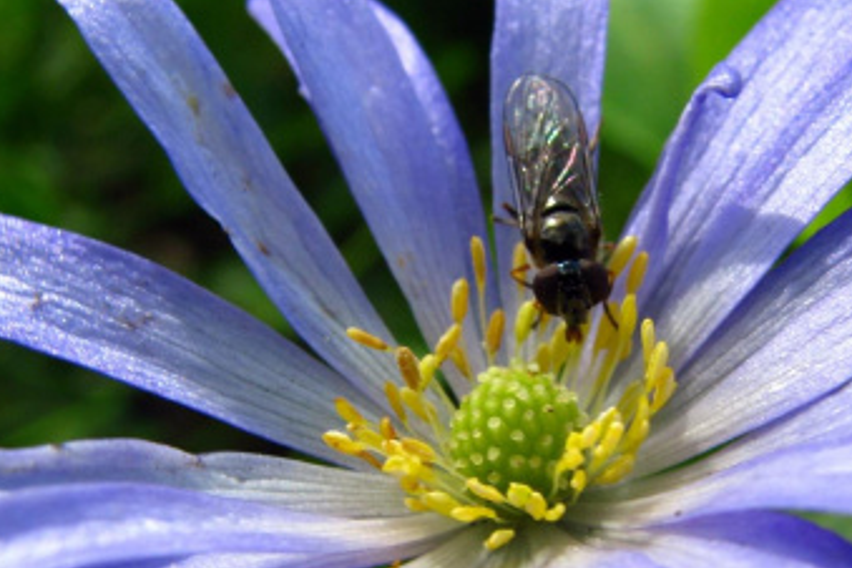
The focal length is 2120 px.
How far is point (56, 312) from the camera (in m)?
0.059
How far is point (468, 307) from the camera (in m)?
0.069
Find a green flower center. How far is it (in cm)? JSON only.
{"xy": [513, 428], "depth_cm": 6.5}
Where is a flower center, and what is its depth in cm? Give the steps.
Position in the image: (513, 408)
Opposite edges: (338, 451), (667, 350)
Apparent size = sqrt((667 - 338)**2 + (451 - 350)**2) = 344 px
True size ~ 1.1 cm
Distance = focal length * true size / apparent size = 2120 * 1.1 / 344 = 6.8 cm
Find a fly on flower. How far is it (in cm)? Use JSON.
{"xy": [554, 199], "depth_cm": 6.6}
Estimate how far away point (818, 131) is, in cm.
6.1
